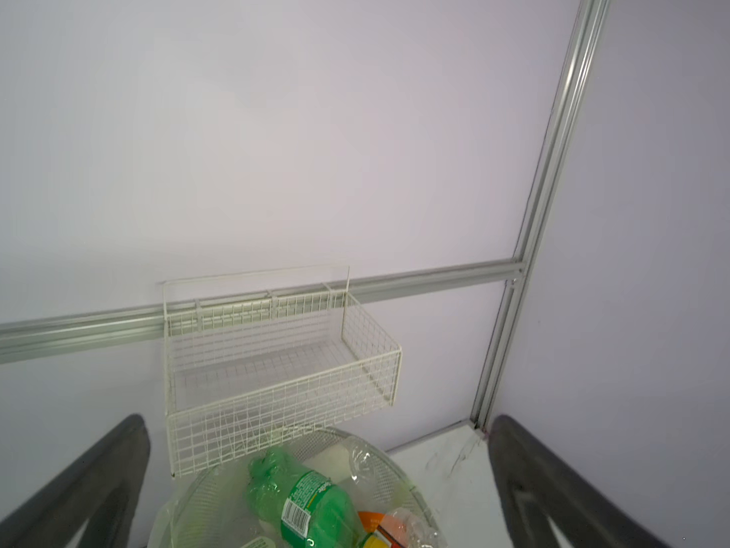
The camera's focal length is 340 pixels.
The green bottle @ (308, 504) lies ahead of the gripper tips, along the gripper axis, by 13.1 cm.
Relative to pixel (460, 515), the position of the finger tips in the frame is higher.
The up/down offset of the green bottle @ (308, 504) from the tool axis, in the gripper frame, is 28.0 cm down.
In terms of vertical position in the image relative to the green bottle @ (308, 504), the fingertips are further up.
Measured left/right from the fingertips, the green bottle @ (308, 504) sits 1.1 cm left.
